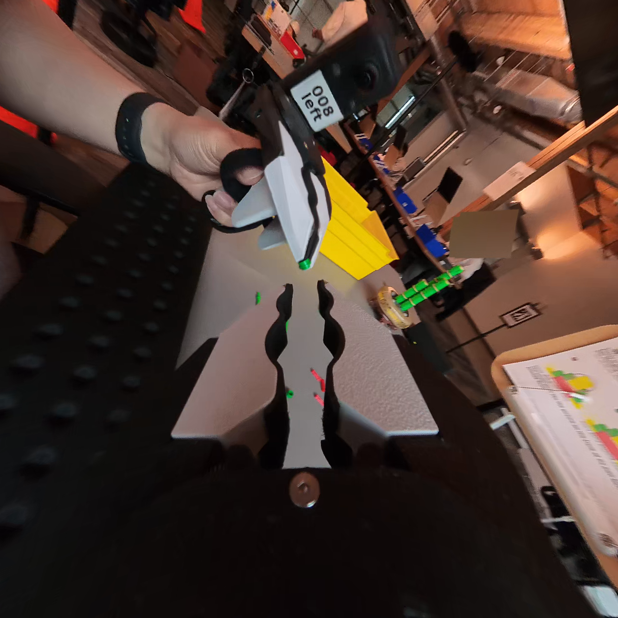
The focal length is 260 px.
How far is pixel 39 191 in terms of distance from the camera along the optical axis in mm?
299

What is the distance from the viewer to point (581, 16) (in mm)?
1972

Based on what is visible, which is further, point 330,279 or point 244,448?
point 330,279

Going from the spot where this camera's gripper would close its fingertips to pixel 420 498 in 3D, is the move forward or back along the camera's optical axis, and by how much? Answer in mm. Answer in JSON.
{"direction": "back", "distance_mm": 104}

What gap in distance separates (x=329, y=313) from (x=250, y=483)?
0.222 feet

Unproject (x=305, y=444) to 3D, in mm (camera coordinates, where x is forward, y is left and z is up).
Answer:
(256, 3, -134)

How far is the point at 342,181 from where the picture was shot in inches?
24.90

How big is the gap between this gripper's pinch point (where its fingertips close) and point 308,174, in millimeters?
98

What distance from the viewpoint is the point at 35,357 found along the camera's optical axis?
0.14 meters

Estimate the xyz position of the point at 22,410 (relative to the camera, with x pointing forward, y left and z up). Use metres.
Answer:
(0.124, 0.138, -0.049)

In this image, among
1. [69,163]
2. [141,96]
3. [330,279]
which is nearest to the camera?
[141,96]

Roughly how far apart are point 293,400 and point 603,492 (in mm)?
432

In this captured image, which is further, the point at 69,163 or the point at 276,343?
the point at 69,163

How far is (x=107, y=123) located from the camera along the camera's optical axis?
23.9 cm

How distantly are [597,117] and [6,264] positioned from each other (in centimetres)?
420.6

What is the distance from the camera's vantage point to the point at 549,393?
423mm

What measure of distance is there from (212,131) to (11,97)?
0.21 meters

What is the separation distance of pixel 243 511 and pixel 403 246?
4.25 m

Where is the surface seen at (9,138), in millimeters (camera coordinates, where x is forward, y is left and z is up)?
(304, 351, 200)

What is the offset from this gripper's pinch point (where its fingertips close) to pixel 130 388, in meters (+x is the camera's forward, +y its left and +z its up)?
(0.007, 0.109, -0.062)

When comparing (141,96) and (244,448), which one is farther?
(141,96)

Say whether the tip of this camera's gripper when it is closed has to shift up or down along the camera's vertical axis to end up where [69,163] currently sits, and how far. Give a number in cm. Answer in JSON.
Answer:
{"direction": "up", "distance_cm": 18.0}

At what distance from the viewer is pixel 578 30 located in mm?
2031

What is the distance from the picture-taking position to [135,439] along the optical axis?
0.06m

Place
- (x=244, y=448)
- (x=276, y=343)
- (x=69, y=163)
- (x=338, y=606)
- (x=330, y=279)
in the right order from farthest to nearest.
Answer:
(x=330, y=279) → (x=69, y=163) → (x=276, y=343) → (x=244, y=448) → (x=338, y=606)

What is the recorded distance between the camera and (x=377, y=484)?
51mm

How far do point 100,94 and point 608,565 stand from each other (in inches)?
29.20
